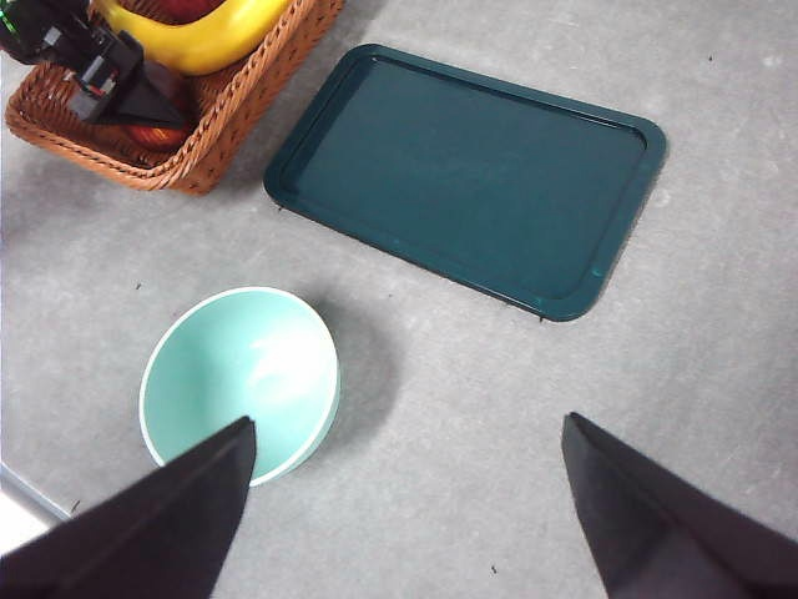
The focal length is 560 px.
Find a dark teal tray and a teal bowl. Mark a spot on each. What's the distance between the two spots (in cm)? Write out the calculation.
Dark teal tray: at (508, 187), depth ≈ 40.1 cm
Teal bowl: at (251, 352), depth ≈ 38.9 cm
Offset in the image plane ≈ 21.4 cm
Depth offset = 40.1 − 38.9 = 1.2 cm
Distance = √(offset in the image plane² + depth offset²) = √(21.4² + 1.2²) = 21.4 cm
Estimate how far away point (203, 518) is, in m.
0.10
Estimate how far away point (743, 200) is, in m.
0.37
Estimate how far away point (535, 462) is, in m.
0.33
